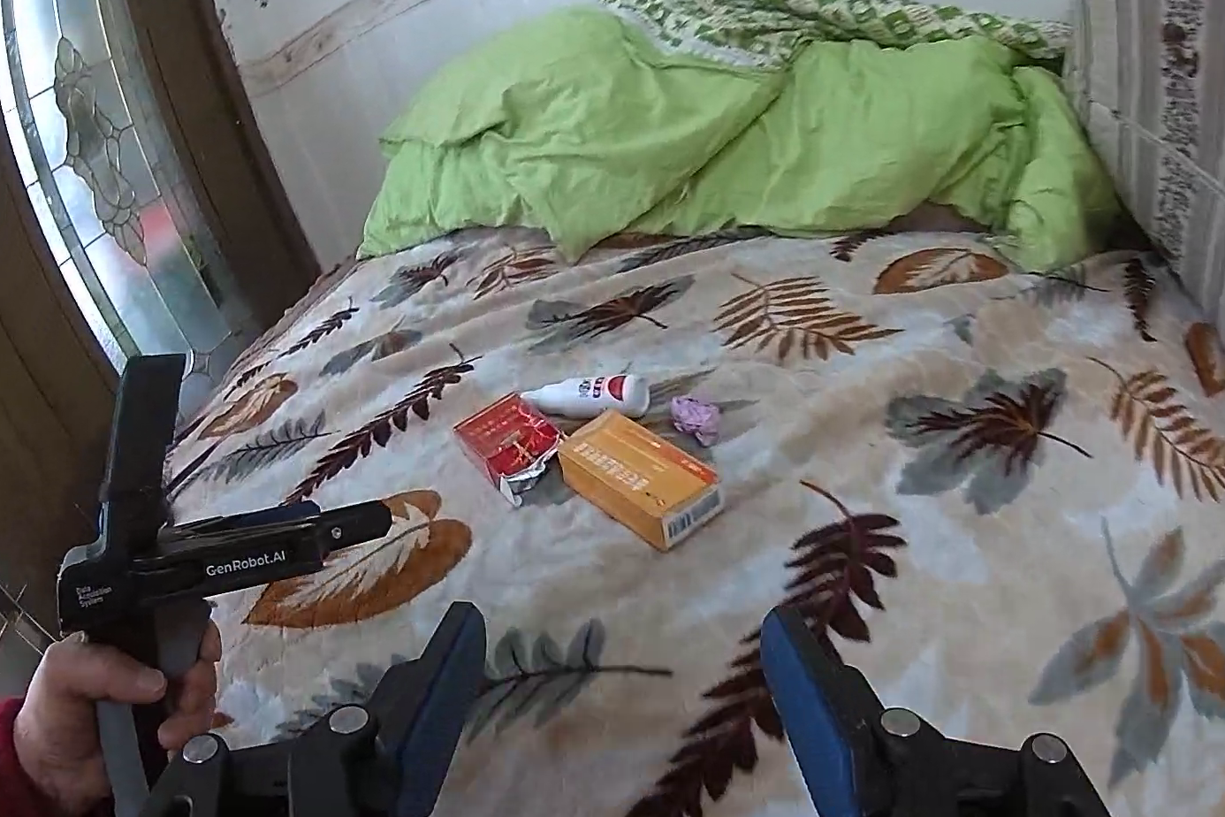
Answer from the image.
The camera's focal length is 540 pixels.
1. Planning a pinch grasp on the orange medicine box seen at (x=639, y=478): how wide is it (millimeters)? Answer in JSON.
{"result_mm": 53}
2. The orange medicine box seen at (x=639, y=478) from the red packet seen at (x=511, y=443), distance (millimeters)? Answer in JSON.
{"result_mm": 111}
